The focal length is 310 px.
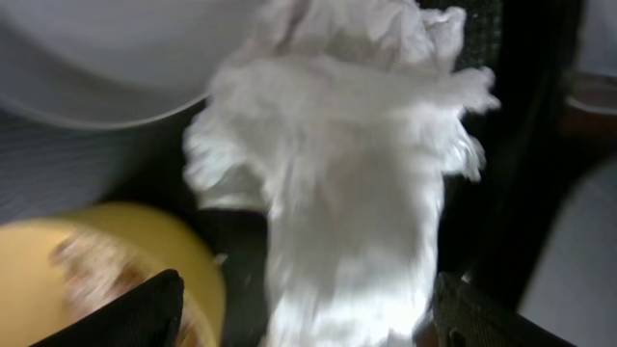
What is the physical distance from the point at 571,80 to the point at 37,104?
0.206 meters

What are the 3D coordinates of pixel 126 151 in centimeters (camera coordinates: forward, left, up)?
(15.3, 8.8, 1.0)

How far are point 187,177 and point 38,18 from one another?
0.302 feet

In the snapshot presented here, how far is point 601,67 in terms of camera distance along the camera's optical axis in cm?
10.8

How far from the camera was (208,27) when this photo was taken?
5.03 inches

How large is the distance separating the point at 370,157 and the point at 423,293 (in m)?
0.049

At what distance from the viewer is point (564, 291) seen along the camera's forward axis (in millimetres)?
152

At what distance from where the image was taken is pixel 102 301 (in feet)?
0.559

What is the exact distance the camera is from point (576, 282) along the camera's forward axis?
150 mm

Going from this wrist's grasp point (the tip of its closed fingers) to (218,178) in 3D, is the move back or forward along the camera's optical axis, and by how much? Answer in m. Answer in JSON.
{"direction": "forward", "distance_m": 0.057}

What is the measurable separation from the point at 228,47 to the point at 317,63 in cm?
5.6

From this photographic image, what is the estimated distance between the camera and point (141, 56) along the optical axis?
0.442ft

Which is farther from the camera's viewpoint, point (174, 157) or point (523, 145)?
point (174, 157)

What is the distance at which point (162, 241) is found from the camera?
0.452 feet

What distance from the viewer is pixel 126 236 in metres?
0.128

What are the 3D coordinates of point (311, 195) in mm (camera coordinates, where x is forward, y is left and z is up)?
(103, -2, -7)

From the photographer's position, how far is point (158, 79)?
136 millimetres

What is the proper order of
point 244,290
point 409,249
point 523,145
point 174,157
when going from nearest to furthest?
point 409,249
point 523,145
point 174,157
point 244,290

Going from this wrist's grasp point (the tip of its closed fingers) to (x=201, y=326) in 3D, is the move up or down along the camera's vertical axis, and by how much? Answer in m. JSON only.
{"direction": "down", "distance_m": 0.027}

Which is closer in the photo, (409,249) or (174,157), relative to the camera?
(409,249)

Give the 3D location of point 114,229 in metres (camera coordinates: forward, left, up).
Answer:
(0.128, 0.079, -0.023)

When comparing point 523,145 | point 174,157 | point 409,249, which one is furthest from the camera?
point 174,157

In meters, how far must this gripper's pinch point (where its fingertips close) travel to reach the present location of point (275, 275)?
0.019

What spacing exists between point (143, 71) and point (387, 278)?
0.130 meters

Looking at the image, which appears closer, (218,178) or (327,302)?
(327,302)

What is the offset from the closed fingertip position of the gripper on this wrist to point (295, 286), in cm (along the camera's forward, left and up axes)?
(0.9, 0.3, -0.3)

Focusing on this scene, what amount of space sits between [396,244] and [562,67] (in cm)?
8.3
